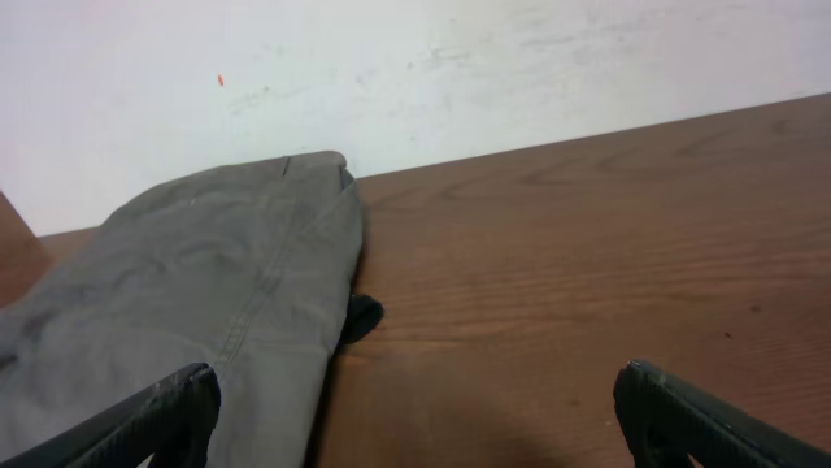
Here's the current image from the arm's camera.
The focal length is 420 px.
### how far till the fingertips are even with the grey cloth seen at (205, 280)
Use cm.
22.4

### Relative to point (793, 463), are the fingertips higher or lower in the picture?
higher

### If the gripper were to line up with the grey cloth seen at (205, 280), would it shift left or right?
left

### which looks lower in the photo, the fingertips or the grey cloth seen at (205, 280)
the fingertips

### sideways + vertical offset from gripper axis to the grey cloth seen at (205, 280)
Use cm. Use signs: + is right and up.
(-17.7, -11.5)

